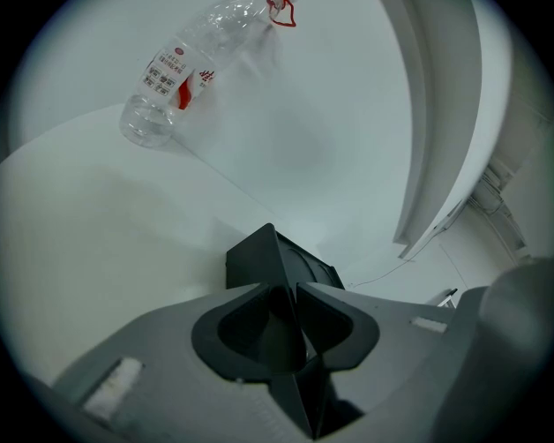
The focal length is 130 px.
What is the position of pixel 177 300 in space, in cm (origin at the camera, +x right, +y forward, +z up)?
(-8.7, 9.2, -6.9)

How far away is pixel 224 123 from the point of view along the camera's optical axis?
8.09 inches

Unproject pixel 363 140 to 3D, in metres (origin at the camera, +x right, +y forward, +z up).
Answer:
(0.224, 0.280, 0.211)

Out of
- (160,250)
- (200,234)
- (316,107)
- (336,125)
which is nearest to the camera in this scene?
(160,250)

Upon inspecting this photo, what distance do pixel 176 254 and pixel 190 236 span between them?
0.100 ft

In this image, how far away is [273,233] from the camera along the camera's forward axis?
13.0 centimetres

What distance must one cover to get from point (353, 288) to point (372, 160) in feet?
5.768

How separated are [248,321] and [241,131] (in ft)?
0.936

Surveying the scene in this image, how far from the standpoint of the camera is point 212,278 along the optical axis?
13.4 centimetres

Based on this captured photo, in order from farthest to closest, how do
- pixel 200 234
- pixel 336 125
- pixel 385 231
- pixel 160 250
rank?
pixel 385 231 > pixel 336 125 > pixel 200 234 > pixel 160 250

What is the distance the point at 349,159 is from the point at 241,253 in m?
0.359

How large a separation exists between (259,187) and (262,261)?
0.241 metres

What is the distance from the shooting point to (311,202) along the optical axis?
41.0 centimetres

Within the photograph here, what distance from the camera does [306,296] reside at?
0.083m

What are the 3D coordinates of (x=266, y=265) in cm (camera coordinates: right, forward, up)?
(-0.9, 12.1, -4.1)

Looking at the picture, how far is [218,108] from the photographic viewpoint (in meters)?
0.182

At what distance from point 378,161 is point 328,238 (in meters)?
0.398

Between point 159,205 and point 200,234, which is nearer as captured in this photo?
point 159,205

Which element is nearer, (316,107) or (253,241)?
(253,241)

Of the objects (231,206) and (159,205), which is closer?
(159,205)

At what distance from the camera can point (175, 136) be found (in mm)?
191

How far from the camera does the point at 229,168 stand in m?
0.272

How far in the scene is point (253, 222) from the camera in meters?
0.279
